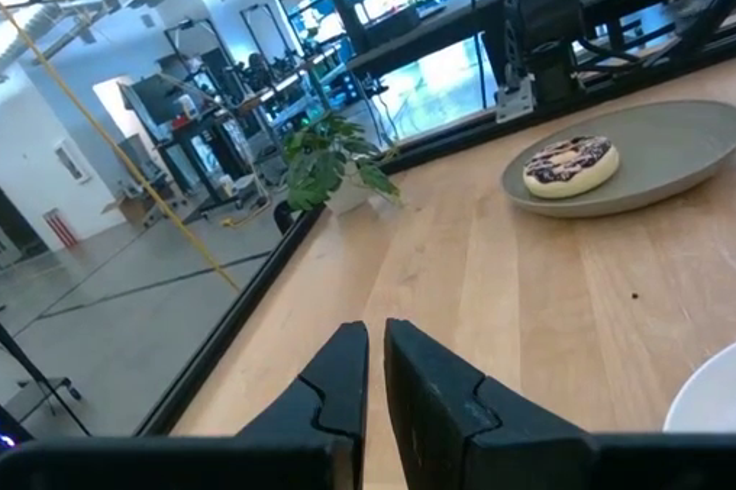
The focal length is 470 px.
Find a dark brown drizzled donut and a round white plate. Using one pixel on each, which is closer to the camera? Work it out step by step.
Dark brown drizzled donut: at (549, 167), depth ≈ 44.4 cm
Round white plate: at (730, 399), depth ≈ 21.4 cm
Depths: 21.4 < 44.4
Closer to the camera: round white plate
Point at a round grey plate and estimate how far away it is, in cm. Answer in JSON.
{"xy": [675, 138], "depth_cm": 42.6}
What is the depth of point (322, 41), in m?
3.819
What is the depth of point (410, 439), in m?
0.085
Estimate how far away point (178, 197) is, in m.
4.404
